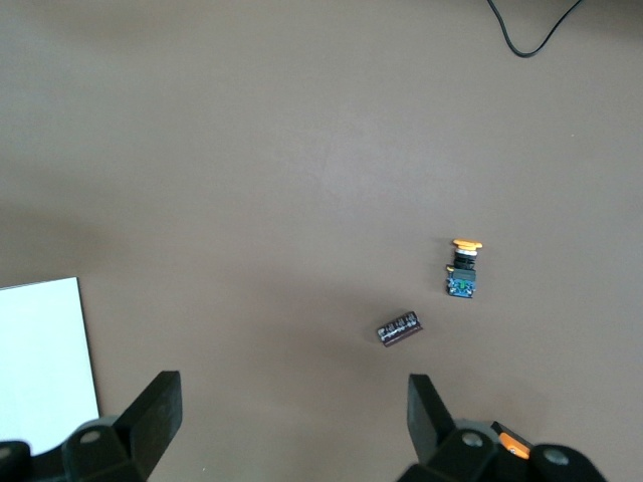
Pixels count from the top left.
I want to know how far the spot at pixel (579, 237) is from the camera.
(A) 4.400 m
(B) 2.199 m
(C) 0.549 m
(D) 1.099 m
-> (C) 0.549 m
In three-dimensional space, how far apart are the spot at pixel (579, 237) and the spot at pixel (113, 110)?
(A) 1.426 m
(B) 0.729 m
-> (B) 0.729 m
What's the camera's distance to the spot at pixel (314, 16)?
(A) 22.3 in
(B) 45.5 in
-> (A) 22.3 in
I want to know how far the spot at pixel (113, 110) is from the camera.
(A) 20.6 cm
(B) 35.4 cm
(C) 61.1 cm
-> (C) 61.1 cm
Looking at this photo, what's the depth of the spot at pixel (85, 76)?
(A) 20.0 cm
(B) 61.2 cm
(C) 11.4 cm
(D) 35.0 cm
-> (B) 61.2 cm
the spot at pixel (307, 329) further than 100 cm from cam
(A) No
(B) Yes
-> (A) No
